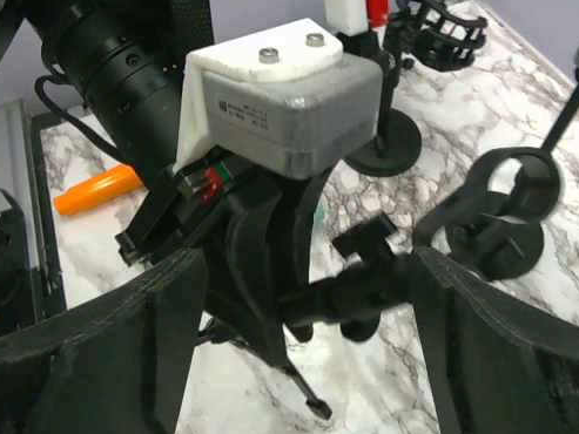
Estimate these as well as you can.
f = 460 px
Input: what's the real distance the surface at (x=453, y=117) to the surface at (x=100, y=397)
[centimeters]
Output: 61.2 cm
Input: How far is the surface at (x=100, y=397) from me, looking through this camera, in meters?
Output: 0.082 m
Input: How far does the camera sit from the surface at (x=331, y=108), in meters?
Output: 0.123 m
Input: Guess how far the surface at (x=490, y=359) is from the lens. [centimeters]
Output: 7.6 cm
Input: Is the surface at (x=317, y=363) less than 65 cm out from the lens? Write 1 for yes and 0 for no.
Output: 1
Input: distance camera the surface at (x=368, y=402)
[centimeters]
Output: 44.2 cm
